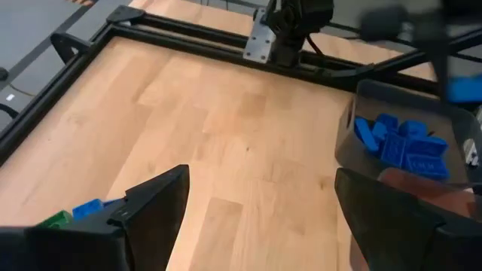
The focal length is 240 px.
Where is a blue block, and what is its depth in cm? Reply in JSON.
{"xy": [394, 147], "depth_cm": 40.0}
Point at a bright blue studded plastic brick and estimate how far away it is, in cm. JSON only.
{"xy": [425, 165], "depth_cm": 39.1}
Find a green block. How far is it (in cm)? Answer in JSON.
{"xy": [61, 218], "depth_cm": 30.2}
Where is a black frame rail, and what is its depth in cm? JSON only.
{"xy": [335, 72], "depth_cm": 49.0}
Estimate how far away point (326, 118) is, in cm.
45.6
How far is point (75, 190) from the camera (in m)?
0.337
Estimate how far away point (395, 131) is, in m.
0.427
